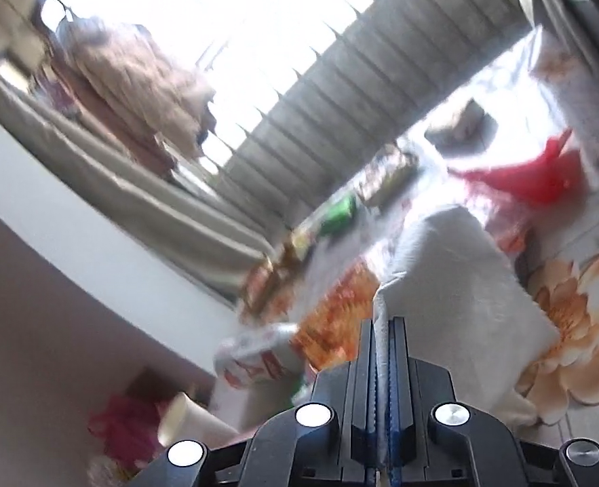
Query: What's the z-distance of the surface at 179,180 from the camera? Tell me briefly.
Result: 190 cm from the camera.
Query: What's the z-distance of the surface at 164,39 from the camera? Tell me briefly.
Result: 201 cm from the camera.
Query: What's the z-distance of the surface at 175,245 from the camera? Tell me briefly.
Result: 150 cm from the camera.
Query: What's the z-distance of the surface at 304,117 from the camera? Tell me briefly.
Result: 225 cm from the camera.
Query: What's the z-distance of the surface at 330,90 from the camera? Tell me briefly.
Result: 212 cm from the camera.
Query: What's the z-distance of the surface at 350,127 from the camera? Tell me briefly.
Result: 223 cm from the camera.
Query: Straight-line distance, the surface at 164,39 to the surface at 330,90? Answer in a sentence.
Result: They're about 96 cm apart.
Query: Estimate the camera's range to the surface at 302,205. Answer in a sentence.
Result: The depth is 241 cm.
